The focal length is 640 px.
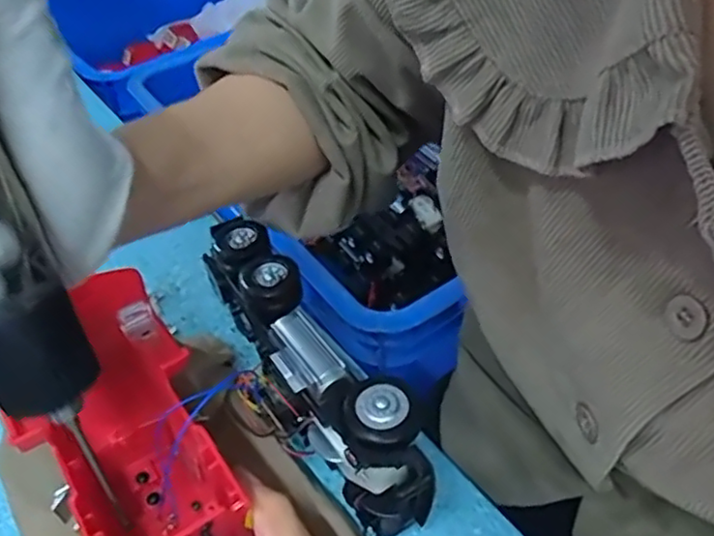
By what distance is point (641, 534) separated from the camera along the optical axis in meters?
0.324

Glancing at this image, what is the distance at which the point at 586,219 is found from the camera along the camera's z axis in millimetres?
241

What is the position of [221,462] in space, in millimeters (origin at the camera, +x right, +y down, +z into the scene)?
(-54, 77, 250)

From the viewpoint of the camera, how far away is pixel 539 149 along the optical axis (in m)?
0.239

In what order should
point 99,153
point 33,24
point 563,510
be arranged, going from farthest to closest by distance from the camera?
point 563,510 > point 99,153 > point 33,24

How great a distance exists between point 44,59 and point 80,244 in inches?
2.42

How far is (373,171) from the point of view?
1.155ft

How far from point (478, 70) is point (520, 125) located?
0.026 m

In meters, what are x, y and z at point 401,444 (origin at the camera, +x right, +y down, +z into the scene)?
(0.019, 0.074, 0.269)

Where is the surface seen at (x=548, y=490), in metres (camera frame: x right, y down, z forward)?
(0.107, 0.125, 0.363)

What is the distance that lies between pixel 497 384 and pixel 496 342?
0.114 meters

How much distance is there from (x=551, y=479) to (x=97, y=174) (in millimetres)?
290

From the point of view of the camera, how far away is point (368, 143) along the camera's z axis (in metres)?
0.338

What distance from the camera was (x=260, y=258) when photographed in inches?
14.03

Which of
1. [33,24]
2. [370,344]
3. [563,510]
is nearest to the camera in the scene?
[33,24]

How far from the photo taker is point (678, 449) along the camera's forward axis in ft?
0.756

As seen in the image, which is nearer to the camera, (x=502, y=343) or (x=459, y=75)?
(x=459, y=75)

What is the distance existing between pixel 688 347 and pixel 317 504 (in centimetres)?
17.2

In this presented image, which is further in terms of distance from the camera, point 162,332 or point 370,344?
point 370,344

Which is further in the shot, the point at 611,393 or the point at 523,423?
the point at 523,423

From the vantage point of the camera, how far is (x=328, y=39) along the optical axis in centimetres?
30.4

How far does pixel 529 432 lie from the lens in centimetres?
37.9

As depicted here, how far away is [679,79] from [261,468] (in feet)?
0.798
